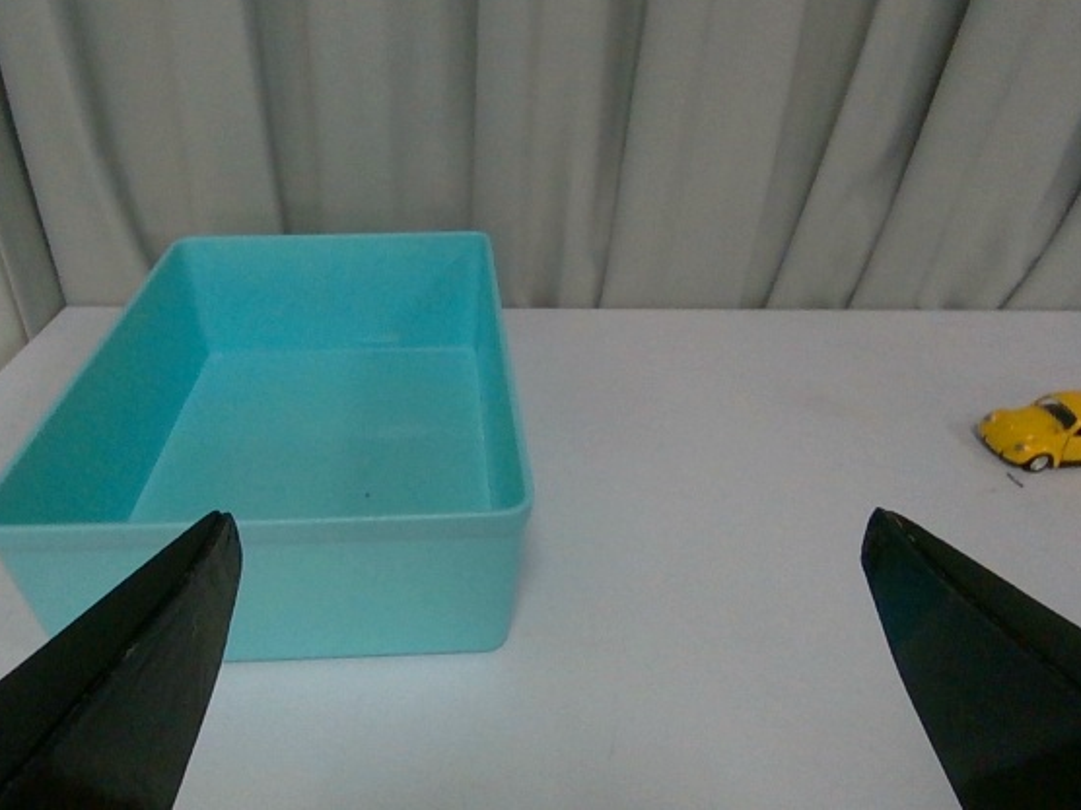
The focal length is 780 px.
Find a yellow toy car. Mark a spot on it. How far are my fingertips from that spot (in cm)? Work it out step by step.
Where the fingertips would meet: pixel (537, 518), depth ≈ 10.2 cm
Yellow toy car: pixel (1039, 436), depth ≈ 50.2 cm
Ahead = object depth − fingertip depth = 50.2 − 10.2 = 40.0 cm
Right of the fingertips ≈ 36.3 cm
Down from the fingertips ≈ 3.2 cm
Total distance = √(ahead² + right² + down²) = √(40.0² + 36.3² + 3.2²) = 54.1 cm
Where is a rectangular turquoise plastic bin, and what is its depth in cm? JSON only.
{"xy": [312, 387], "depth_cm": 58.3}
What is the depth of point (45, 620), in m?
0.346
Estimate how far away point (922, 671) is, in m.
0.089
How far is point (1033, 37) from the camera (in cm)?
55.2
